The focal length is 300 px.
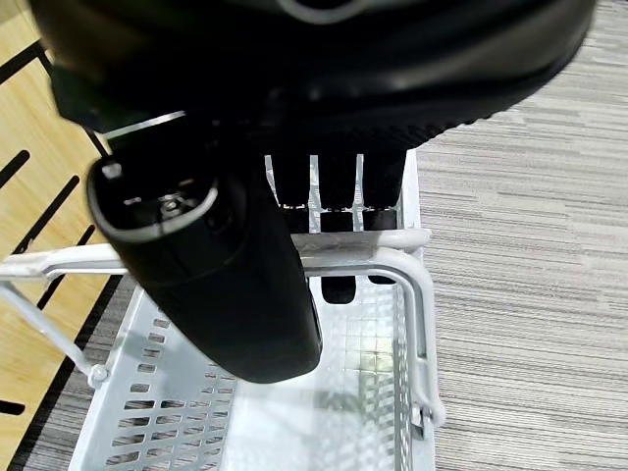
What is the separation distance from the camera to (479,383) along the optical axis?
57.7 centimetres

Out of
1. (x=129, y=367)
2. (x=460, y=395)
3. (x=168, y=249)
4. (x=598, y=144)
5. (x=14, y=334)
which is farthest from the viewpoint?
(x=598, y=144)

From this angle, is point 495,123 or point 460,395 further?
point 495,123

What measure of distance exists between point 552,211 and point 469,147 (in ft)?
1.115

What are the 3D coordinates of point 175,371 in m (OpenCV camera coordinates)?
(-0.139, 0.127, 0.298)

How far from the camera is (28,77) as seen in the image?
1.470ft

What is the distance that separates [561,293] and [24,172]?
3.510 ft

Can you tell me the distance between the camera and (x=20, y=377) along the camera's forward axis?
46.5 centimetres

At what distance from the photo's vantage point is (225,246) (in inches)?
2.48

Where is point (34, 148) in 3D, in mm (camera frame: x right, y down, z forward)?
(-443, -154, 468)

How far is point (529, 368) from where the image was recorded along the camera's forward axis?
58.9cm

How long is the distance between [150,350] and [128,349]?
0.079 ft

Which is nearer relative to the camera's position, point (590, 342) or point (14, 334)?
point (14, 334)

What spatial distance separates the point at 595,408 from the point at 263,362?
745 mm

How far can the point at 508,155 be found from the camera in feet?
3.285

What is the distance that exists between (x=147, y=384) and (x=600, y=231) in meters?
1.069

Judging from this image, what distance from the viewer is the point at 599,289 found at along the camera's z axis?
68.5cm

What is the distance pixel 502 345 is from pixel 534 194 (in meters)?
0.519

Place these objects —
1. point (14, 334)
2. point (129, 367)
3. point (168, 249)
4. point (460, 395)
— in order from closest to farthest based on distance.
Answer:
point (168, 249)
point (129, 367)
point (14, 334)
point (460, 395)

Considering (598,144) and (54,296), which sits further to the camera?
(598,144)

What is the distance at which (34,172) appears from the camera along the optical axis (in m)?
0.470

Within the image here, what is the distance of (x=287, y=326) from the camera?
0.293 ft

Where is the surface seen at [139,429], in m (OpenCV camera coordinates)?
(-0.151, 0.160, 0.257)
